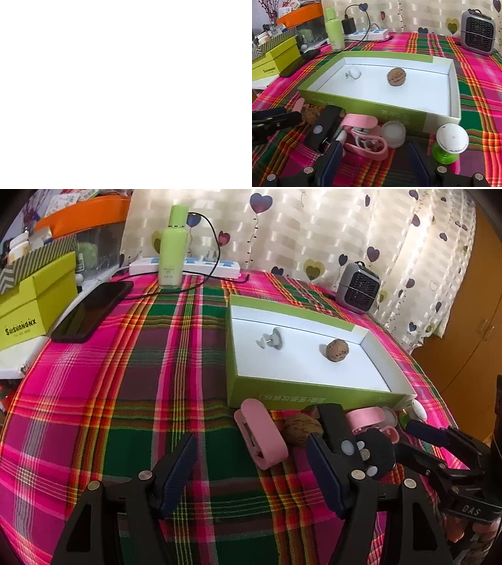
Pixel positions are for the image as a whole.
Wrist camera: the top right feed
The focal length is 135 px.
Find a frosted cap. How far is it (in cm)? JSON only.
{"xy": [394, 134], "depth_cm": 14.1}
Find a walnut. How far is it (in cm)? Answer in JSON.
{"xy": [396, 76], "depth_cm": 20.9}
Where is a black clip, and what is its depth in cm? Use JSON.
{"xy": [324, 129], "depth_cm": 15.4}
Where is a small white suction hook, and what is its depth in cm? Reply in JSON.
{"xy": [353, 72], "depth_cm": 25.4}
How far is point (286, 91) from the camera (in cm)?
28.1
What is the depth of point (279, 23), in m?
0.468
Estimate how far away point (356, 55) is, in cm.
28.4
